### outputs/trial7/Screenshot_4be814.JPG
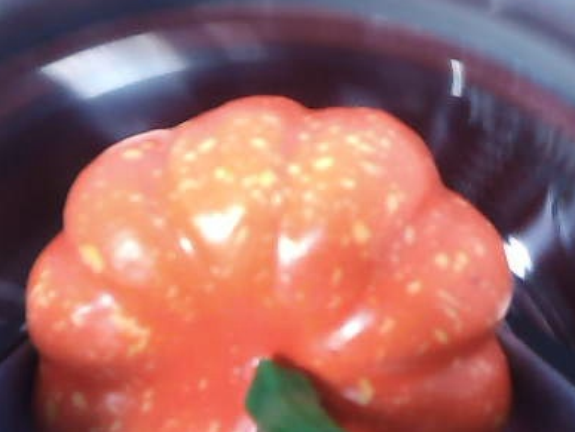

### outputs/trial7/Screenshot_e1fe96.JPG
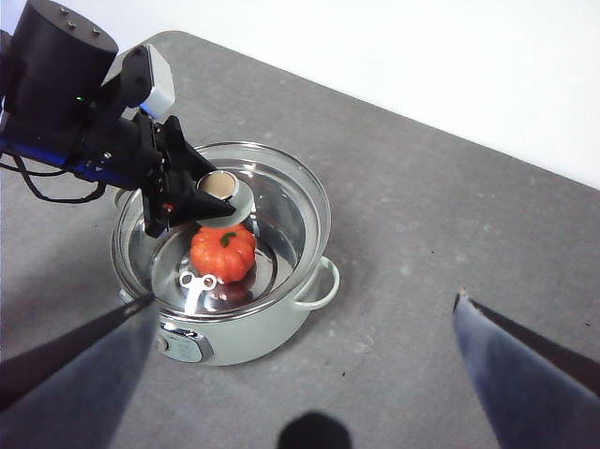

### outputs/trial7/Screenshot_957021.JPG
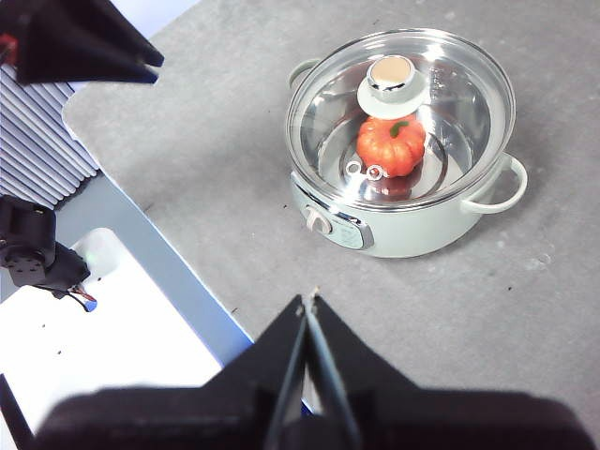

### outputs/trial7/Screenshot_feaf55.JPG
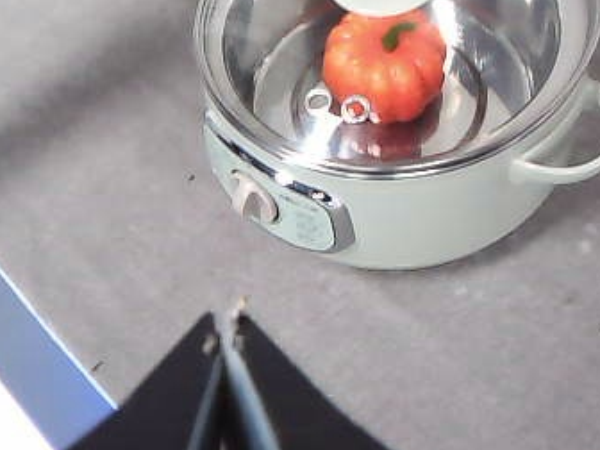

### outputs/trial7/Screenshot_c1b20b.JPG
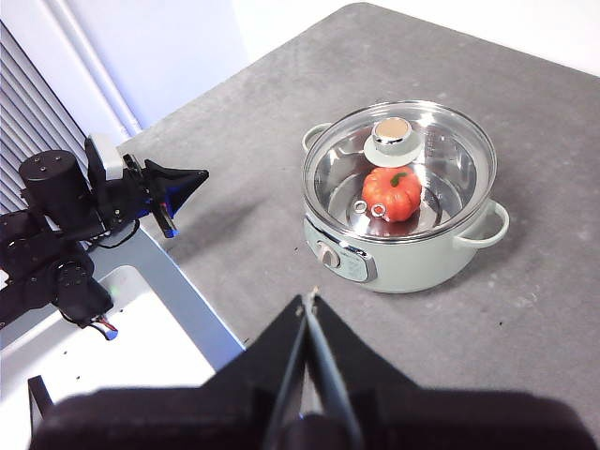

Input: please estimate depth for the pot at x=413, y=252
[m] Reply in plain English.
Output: Roughly 0.478m from the viewpoint.
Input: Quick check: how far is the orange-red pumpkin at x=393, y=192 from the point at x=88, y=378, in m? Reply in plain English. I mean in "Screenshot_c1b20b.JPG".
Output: Looks like 0.478m.
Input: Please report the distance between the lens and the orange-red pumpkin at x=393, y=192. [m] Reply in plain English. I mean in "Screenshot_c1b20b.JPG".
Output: It's about 0.551m away.
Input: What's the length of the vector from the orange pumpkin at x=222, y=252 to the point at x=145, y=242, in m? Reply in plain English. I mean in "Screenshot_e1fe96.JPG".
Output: Close to 0.107m.
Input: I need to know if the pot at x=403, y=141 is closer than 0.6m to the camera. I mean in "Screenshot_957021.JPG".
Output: yes
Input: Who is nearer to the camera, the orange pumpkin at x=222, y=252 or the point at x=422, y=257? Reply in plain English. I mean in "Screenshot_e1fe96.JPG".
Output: Going with the orange pumpkin at x=222, y=252.
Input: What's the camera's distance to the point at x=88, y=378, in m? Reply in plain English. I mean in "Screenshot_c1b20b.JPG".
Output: 0.573m, roughly.
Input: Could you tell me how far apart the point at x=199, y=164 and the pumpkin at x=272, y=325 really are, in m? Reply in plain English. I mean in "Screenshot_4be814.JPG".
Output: About 0.026m, straight-line.
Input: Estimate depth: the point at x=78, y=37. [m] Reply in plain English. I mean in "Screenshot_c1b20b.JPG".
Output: 1.290m.
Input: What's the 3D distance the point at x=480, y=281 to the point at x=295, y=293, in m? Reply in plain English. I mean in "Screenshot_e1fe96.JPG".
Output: approx 0.310m
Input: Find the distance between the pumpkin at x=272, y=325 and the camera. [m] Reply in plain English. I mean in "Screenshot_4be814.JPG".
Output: Approximately 0.092m.
